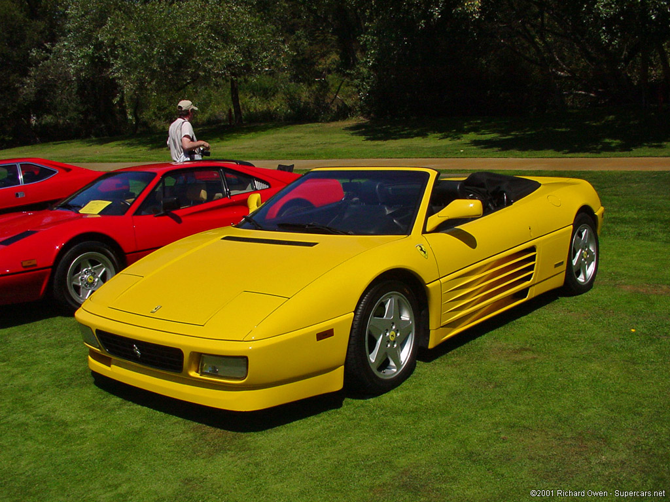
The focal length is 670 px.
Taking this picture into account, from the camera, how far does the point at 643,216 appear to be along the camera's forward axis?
29.3ft

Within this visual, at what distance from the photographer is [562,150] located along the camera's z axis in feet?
60.8

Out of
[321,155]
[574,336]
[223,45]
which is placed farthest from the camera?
[223,45]

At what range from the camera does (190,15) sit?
1198 inches

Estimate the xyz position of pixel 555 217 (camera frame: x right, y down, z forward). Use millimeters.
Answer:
(1747, -262, 5277)

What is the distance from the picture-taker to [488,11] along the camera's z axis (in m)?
23.6

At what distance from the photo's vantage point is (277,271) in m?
3.84

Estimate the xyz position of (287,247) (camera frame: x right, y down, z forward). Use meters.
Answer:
(-0.30, -0.02, 4.21)

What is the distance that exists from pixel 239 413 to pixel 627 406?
6.99 feet

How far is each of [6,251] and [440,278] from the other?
3697mm

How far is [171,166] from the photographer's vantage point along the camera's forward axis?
6.96 meters

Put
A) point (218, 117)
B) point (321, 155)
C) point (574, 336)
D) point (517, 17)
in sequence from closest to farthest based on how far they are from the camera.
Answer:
point (574, 336) < point (321, 155) < point (517, 17) < point (218, 117)

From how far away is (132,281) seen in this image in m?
4.20

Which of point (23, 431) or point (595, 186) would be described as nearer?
point (23, 431)

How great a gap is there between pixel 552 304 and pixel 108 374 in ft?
11.6

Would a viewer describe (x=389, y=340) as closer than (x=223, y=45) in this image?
Yes

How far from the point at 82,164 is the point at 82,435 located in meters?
22.3

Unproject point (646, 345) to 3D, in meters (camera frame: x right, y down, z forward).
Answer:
(2.08, 0.63, 4.45)

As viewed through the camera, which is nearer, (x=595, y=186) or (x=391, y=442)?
(x=391, y=442)

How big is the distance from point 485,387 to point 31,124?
48.1 m

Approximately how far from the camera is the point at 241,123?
3731 cm

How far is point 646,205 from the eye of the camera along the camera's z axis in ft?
31.5

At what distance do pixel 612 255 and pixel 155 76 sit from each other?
27.0m
